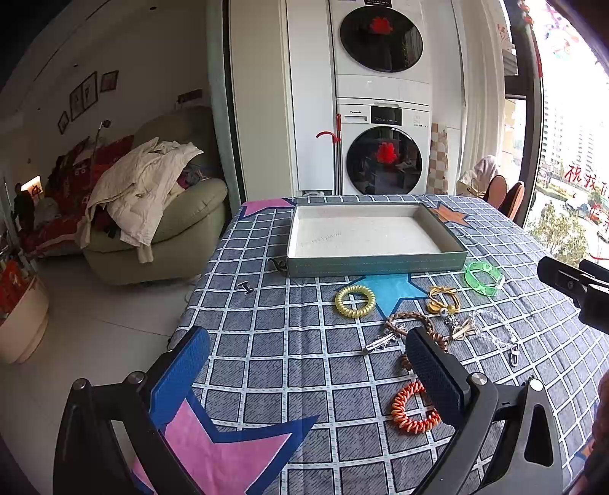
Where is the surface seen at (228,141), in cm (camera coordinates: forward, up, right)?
(105.0, 60.9, -40.1)

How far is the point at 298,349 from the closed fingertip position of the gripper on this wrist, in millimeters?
129

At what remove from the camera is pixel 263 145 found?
1051mm

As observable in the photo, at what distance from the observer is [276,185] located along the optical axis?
3.860ft

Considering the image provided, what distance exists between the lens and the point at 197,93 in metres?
1.47

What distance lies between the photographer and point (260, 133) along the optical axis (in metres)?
1.01

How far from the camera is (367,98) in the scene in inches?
43.14

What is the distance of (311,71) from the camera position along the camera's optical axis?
3.420ft

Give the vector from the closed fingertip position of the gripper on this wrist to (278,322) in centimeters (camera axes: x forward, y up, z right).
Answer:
(14.8, -4.1, -3.5)

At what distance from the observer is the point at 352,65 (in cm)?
98.3

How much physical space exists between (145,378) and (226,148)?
4.089 feet

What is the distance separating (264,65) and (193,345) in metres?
1.20

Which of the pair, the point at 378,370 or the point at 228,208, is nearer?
the point at 378,370

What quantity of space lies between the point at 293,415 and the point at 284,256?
26.2cm

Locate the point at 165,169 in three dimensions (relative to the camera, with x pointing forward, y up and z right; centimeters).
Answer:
(91.8, 43.8, -68.0)

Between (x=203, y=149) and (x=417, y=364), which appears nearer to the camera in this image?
(x=417, y=364)

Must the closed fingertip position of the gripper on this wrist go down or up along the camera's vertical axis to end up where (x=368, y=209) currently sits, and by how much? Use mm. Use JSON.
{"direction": "up", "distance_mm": 147}

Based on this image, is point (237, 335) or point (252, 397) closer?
point (252, 397)

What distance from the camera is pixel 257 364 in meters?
0.23

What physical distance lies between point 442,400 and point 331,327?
0.20m

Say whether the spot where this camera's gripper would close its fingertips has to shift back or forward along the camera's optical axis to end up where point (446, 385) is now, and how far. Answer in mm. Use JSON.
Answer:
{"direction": "back", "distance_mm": 66}

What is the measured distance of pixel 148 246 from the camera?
901mm

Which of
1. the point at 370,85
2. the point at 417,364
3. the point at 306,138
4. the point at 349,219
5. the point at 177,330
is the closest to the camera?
the point at 417,364

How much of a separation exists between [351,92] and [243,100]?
621mm

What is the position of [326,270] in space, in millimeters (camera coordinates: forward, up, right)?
(336, -14, 28)

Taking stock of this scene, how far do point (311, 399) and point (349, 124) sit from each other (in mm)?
1389

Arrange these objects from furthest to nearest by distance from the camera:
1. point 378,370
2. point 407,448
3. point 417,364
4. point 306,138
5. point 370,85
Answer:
point 306,138 > point 370,85 > point 378,370 > point 407,448 > point 417,364
